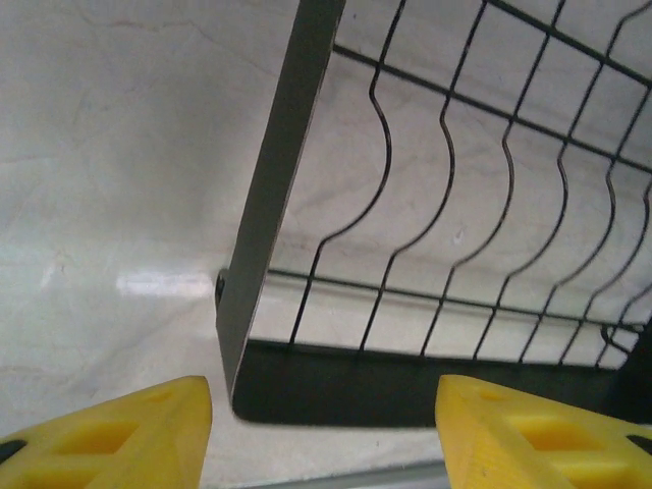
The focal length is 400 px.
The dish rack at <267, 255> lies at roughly 12 cm from the camera.
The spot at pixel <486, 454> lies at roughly 7 cm from the camera.
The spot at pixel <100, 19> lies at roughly 14 cm from the camera.
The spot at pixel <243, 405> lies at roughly 13 cm from the camera.
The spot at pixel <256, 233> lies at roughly 14 cm from the camera.
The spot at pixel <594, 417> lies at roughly 7 cm from the camera.
